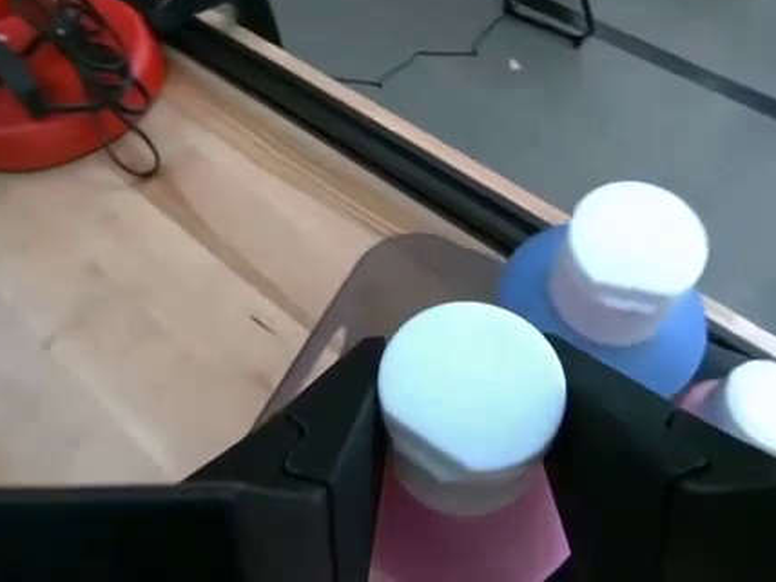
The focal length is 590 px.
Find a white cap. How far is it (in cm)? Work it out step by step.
Location: (474, 390)
Endpoints: (472, 303), (472, 514)
Apparent size = 514 - 303 = 211 px
Physical size: about 3.2 cm
Distance from the camera = focal length * physical size / apparent size = 590 * 3.2 / 211 = 8.9 cm
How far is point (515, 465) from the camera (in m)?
0.079
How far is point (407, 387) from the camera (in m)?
0.084
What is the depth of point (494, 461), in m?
0.079
